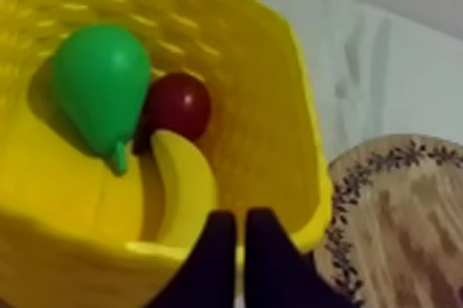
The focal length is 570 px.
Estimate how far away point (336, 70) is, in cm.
52.0
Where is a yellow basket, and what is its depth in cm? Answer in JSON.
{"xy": [56, 222], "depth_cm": 18.6}
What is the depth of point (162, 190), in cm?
33.9
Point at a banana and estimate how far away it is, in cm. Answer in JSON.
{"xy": [181, 162], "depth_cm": 33.4}
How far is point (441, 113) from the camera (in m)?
0.519
